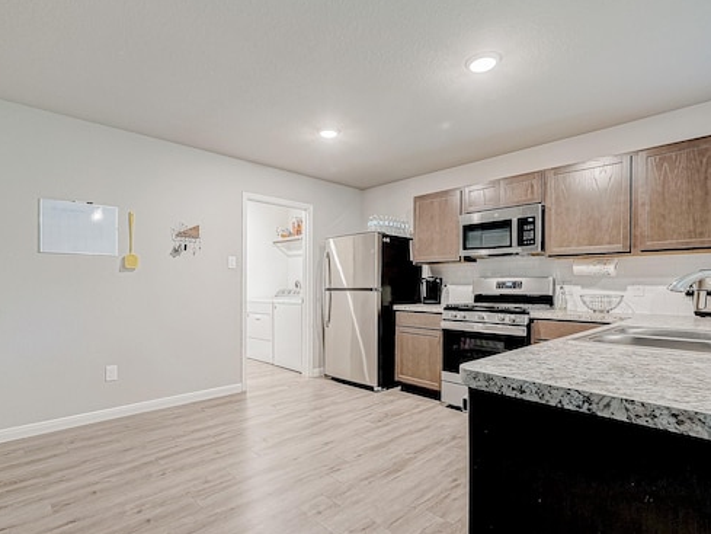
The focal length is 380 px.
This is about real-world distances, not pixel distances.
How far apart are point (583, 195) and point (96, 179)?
155 inches

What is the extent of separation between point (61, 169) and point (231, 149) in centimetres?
139

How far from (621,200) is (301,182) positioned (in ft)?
10.4

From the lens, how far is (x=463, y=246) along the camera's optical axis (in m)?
3.81

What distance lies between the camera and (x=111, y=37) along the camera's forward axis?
204 cm

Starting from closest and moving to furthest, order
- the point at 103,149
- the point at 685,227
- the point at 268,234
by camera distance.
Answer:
1. the point at 685,227
2. the point at 103,149
3. the point at 268,234

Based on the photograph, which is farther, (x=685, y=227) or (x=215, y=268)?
(x=215, y=268)

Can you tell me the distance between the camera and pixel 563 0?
72.5 inches

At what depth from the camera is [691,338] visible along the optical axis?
5.56ft

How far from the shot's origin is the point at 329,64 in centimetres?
232

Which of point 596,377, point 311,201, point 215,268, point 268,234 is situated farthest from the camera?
point 268,234

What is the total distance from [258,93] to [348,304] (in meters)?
2.42

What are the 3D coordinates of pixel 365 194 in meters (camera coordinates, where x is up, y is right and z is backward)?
(1.00, 0.13, -5.37)

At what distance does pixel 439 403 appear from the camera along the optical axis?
358cm

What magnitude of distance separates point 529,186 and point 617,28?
4.89ft

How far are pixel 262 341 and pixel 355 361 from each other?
1856 millimetres

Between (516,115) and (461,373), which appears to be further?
(516,115)

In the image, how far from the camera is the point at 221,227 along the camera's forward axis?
12.6 feet

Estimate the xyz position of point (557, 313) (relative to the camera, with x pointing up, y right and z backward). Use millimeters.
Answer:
(-367, 1569, -3037)

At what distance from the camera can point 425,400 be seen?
3690 mm

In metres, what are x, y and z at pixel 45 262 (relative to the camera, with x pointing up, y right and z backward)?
(0.03, -2.38, -2.87)

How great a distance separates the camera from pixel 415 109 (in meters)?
2.93

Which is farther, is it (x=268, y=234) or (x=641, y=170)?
(x=268, y=234)
